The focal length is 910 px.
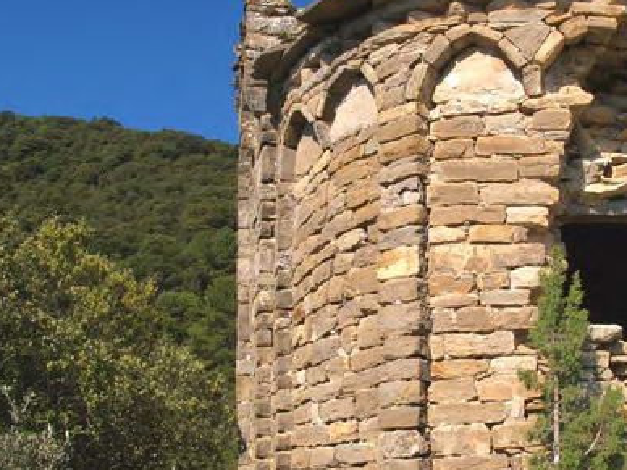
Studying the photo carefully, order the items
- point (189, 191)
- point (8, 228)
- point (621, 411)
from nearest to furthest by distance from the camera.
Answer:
1. point (621, 411)
2. point (8, 228)
3. point (189, 191)

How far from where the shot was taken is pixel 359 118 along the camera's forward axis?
771cm

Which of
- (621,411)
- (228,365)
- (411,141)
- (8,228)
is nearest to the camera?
(621,411)

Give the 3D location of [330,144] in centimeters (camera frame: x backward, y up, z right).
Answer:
(-801, 78, 15)

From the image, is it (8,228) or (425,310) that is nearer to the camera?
(425,310)

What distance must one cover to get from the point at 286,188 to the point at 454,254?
104 inches

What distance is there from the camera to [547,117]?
685 centimetres

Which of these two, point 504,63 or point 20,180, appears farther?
point 20,180

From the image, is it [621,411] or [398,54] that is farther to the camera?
[398,54]

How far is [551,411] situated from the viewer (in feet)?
19.4

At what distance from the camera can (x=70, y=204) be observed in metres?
29.3

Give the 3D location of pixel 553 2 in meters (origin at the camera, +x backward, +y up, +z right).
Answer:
(-7.05, 1.80, 1.86)

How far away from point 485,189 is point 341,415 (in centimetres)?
207

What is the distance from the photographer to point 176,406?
1380cm

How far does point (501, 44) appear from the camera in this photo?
7049 mm

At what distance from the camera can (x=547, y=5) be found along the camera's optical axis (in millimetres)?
7060

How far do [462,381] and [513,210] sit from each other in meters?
1.34

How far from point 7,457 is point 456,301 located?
330 centimetres

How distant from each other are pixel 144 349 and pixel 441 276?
10.8 metres

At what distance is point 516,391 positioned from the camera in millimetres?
6198

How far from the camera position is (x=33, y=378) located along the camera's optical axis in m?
12.3

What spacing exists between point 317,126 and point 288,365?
2179 mm

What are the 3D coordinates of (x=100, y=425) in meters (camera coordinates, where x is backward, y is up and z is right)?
(-12.61, -2.61, -2.89)
